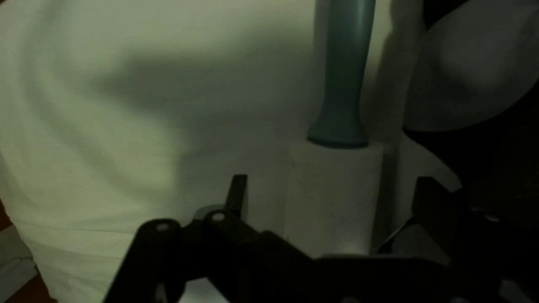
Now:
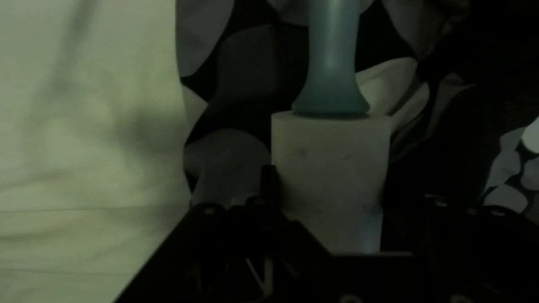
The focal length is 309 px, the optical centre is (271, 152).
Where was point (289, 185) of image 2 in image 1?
moved
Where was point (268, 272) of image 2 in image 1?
on the gripper
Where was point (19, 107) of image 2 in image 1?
[161, 138]
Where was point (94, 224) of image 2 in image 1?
hidden
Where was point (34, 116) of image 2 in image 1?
[178, 150]
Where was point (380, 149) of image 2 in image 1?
moved
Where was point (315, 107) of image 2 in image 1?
moved
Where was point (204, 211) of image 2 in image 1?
on the gripper
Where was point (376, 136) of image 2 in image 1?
moved
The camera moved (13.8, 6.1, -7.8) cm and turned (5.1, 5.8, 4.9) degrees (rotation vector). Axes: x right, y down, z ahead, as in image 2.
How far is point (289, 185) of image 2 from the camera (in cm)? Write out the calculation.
Match in image 1: it moved, so can't triangulate
Depth by eye ≈ 14.6 cm
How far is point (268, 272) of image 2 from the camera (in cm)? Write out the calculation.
Match in image 1: it moves with the camera, so can't triangulate
Depth by eye ≈ 10.4 cm
